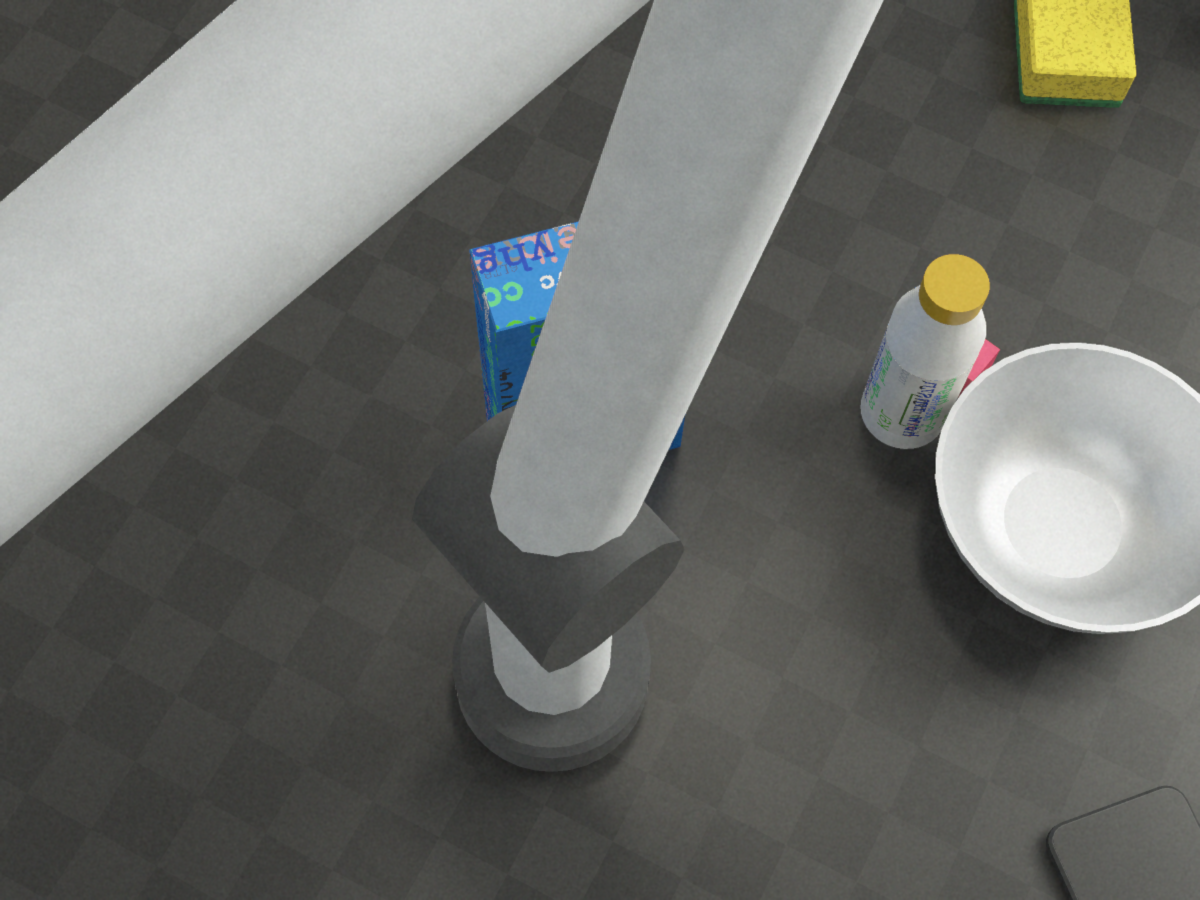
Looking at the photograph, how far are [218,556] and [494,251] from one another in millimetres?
243

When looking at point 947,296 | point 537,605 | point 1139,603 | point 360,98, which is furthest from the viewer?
point 1139,603

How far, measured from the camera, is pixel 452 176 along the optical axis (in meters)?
0.96

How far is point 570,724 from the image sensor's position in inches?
31.67

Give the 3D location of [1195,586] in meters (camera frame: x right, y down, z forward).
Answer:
(0.286, 0.066, 0.830)

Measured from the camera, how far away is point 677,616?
2.832 ft

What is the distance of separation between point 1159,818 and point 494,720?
0.32 meters

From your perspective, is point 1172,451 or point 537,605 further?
point 1172,451

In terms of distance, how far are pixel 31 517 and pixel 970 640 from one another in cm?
57.8

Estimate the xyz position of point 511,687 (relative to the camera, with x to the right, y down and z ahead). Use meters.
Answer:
(-0.040, 0.109, 0.790)

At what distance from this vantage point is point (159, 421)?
2.957 ft

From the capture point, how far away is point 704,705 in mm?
845

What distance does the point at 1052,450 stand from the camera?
35.31 inches

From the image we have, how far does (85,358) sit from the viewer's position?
352 millimetres

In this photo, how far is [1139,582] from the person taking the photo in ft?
2.83

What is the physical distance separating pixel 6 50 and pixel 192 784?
1.475 ft

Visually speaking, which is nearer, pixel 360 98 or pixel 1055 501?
pixel 360 98
